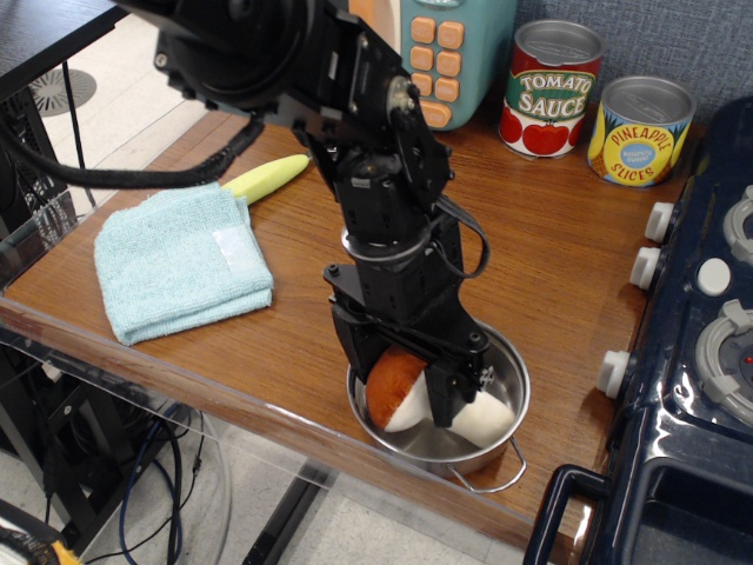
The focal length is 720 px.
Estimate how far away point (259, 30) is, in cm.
19.3
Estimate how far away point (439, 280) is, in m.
0.342
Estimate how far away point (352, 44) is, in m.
0.239
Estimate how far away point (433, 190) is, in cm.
30.6
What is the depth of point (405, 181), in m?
0.297
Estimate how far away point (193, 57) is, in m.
0.202
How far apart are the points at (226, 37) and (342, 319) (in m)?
0.205
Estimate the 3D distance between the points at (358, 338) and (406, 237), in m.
0.090
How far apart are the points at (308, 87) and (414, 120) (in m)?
0.063
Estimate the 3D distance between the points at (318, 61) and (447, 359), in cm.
15.9
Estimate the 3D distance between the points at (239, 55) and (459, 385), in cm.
20.1
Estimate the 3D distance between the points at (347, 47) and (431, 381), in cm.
16.5
